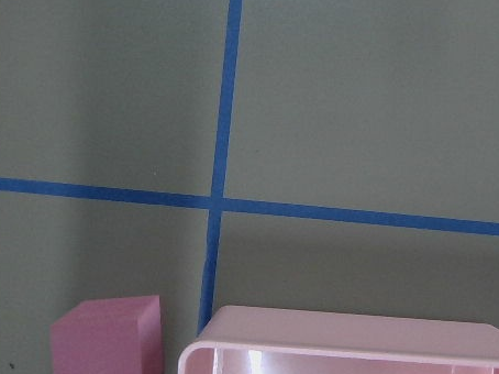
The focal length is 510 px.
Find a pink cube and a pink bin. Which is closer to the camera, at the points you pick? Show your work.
Pink cube: pixel (108, 342), depth ≈ 34.0 cm
Pink bin: pixel (264, 369), depth ≈ 40.4 cm
Depths: 34.0 < 40.4
Closer to the camera: pink cube
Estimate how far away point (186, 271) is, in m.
0.402
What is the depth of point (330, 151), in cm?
40.1
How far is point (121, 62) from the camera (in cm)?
39.5
